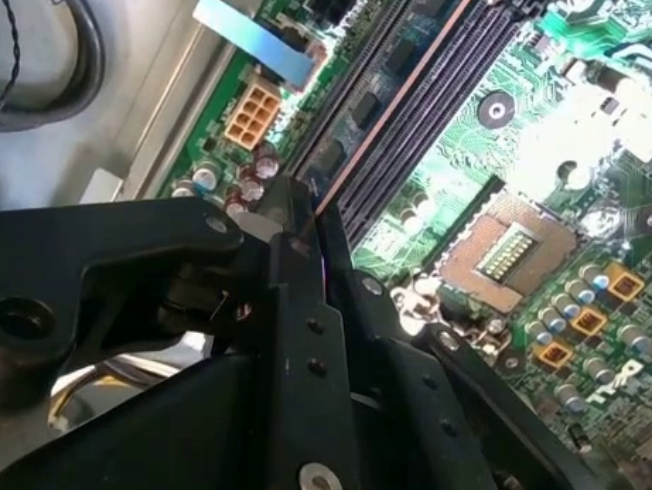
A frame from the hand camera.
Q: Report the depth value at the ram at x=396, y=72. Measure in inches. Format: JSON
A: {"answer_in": 6.6}
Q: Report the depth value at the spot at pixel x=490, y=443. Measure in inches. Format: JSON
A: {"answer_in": 3.9}
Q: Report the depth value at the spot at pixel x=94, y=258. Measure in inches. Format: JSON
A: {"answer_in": 3.2}
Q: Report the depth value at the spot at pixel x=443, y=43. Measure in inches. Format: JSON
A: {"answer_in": 6.5}
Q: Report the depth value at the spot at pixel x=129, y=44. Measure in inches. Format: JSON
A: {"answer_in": 6.9}
